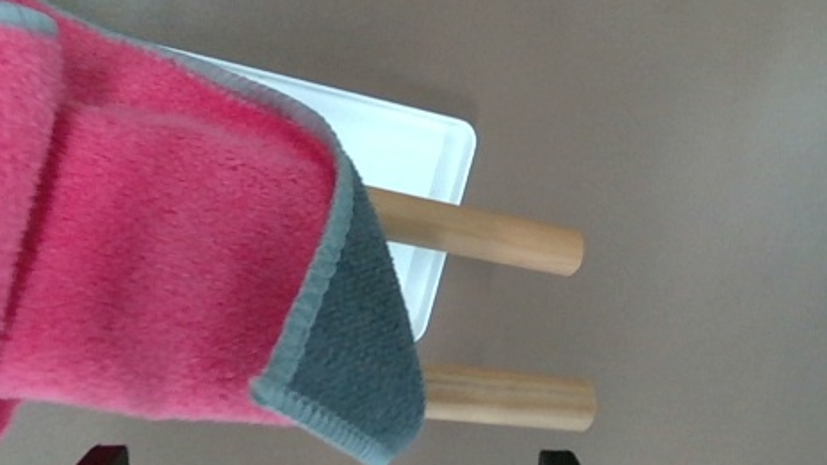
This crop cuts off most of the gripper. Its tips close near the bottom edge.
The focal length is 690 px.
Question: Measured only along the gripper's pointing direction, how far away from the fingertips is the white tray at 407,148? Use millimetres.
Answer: 144 millimeters

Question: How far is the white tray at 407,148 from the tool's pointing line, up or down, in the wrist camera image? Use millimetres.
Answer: 72 millimeters up

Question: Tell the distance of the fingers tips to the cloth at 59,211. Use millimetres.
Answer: 86 millimeters

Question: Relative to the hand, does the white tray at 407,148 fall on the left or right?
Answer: right

